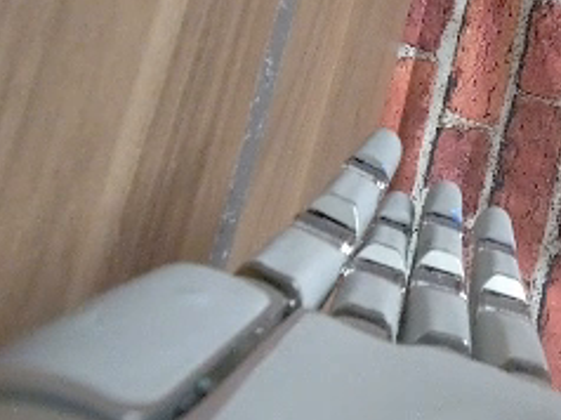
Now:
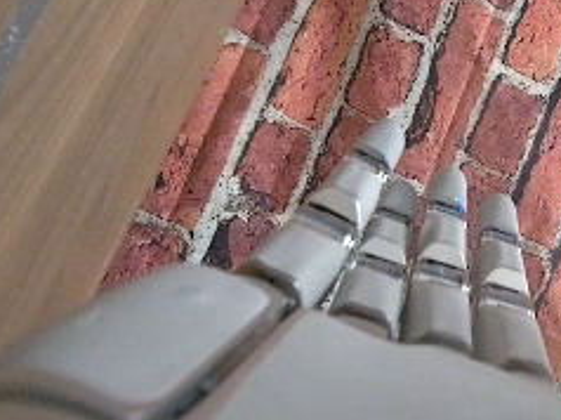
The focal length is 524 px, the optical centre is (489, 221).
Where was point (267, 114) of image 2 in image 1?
[445, 120]
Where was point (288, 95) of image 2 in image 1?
[462, 96]
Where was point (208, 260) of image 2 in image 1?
hidden
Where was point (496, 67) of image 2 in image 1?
out of view
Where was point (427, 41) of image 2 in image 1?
out of view
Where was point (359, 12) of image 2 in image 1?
out of view
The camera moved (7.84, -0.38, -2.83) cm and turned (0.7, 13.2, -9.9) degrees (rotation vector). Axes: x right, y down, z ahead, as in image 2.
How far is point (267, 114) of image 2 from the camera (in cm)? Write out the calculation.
Match in image 1: (445, 120)
Lens distortion: small, but non-square pixels can throw off triangulation
Depth by eye ≈ 53.2 cm
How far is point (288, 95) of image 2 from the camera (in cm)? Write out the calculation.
Match in image 1: (462, 96)
Lens distortion: small, but non-square pixels can throw off triangulation
Depth by eye ≈ 53.5 cm
